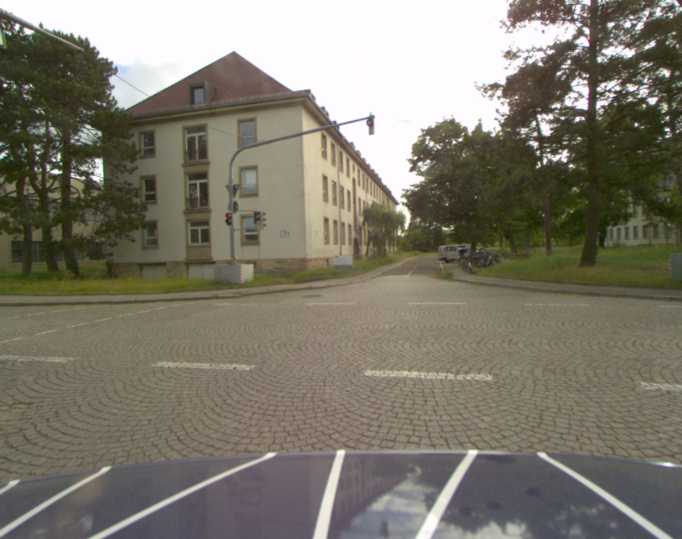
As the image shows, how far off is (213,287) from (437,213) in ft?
69.5

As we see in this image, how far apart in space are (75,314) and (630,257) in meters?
27.4

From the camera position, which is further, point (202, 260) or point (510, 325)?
point (202, 260)

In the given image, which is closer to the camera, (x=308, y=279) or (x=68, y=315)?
(x=68, y=315)

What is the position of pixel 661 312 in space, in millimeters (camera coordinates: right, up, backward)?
(7767, -1038, -9516)

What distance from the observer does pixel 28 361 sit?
6.54 m

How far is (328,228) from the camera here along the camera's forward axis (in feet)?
107

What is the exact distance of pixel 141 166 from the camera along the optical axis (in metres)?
29.8

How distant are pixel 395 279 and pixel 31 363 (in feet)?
57.1

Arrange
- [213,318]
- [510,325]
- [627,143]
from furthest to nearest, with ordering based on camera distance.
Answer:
[627,143], [213,318], [510,325]

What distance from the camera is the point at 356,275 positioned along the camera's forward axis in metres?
24.7

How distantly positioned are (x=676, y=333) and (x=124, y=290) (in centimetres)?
1813

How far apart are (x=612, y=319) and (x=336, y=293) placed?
9526 millimetres

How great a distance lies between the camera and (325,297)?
46.0 feet

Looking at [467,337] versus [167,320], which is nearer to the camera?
[467,337]

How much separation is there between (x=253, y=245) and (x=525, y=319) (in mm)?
21783

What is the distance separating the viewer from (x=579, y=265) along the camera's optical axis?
69.9 ft

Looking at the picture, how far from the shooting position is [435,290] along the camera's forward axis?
15.4 meters

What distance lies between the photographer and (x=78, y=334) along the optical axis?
8.54m

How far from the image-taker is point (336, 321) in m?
9.43

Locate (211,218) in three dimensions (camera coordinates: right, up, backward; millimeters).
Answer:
(-9526, 3766, -28571)

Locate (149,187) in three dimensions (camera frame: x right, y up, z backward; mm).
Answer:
(-16601, 7093, -33592)

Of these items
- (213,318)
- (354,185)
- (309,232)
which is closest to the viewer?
(213,318)
